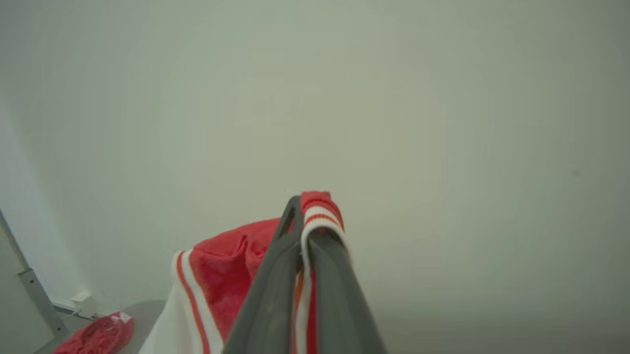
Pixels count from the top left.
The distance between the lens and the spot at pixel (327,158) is 50 cm.
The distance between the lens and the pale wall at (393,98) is 43 cm.
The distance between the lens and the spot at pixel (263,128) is 52 cm.
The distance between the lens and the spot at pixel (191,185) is 63 cm.
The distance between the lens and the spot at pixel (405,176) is 47 cm.
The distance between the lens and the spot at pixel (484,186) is 43 cm.
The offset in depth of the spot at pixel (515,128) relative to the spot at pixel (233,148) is -17 cm.
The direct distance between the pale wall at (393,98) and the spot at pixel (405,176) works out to 15 cm.
